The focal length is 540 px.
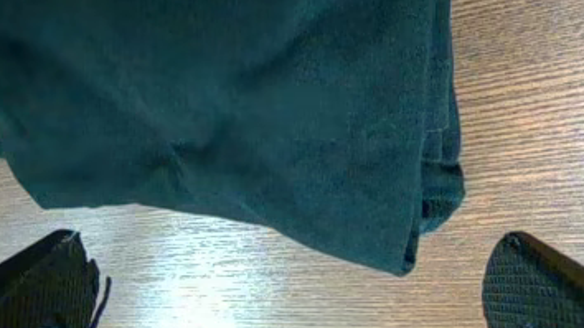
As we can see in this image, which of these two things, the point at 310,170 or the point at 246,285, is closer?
the point at 310,170

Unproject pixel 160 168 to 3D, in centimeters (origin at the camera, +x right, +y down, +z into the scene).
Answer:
(-5.3, 0.2, 21.8)

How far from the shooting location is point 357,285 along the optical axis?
242 mm

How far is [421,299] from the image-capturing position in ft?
0.768

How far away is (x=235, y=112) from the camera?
20.0cm

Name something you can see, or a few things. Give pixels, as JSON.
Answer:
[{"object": "clothes", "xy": [211, 56]}]

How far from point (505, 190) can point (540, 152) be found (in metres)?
0.019

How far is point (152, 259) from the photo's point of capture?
27.8cm

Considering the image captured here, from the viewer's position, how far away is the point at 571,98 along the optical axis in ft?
0.592

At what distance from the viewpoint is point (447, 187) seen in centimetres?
20.2

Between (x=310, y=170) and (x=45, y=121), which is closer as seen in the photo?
(x=310, y=170)

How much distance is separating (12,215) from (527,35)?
27.5 cm

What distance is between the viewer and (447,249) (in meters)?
0.219

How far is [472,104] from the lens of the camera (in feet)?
0.630

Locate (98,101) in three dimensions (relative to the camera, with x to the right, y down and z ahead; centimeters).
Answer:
(-8.0, -2.6, 22.1)

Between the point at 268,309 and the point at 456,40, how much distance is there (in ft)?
0.514

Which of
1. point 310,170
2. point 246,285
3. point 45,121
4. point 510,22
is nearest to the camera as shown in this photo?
point 510,22
